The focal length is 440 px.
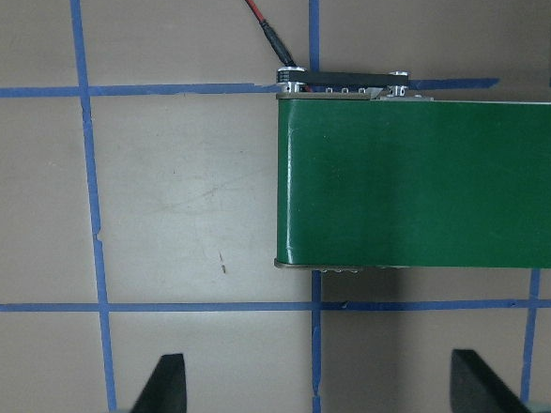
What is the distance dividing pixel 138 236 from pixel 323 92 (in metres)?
0.252

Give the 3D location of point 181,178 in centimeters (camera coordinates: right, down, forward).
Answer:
(-10.0, -3.0, 46.7)

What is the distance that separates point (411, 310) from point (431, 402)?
0.118 metres

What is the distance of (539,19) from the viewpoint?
42.6 centimetres

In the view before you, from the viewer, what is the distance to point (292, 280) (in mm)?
483

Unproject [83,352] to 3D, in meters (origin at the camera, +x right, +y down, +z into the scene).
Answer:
(-0.223, 0.169, 0.507)

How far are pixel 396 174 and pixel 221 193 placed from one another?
0.185 m

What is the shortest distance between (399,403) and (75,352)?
0.381 m

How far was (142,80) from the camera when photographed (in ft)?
1.474

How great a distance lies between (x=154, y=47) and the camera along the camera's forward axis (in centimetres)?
44.3

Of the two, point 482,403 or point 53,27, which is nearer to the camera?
point 482,403

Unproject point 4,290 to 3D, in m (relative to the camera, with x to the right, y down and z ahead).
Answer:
(-0.308, 0.095, 0.496)

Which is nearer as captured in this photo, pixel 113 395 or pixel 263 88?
pixel 263 88

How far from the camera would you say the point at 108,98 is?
454 mm

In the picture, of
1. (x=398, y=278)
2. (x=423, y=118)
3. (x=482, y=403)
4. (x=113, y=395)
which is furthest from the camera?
(x=113, y=395)

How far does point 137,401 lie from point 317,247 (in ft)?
0.953

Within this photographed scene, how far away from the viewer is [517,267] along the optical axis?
394 millimetres

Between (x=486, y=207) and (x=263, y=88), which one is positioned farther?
(x=263, y=88)

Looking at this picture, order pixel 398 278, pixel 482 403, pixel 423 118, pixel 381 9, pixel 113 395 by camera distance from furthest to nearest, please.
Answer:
pixel 113 395, pixel 398 278, pixel 381 9, pixel 423 118, pixel 482 403

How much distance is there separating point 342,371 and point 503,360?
0.183m

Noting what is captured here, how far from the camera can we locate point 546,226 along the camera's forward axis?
0.389 metres

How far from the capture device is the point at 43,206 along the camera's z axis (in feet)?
1.565

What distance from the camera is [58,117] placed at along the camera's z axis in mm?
459
